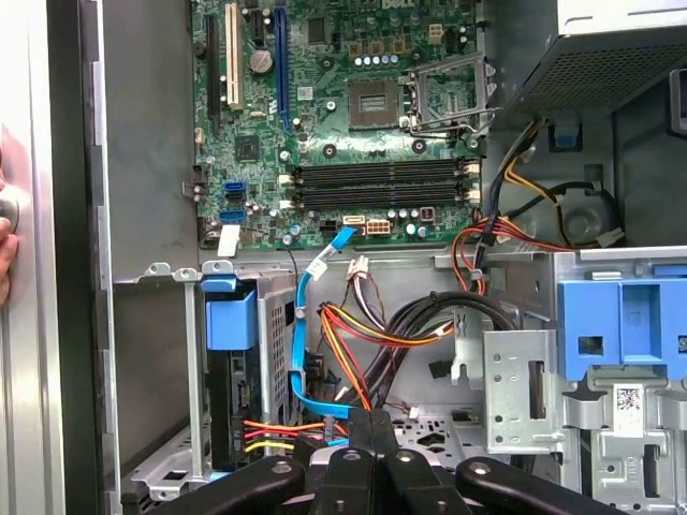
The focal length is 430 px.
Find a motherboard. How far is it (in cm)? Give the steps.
Position in the image: (337, 106)
Edge pixels: (195, 124), (477, 124)
Apparent span = 477 - 195 = 282 px
Physical span: about 24.0 cm
Distance = focal length * physical span / apparent span = 430 * 24.0 / 282 = 36.6 cm
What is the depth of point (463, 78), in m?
0.35
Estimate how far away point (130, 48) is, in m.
0.29
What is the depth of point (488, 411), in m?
0.21
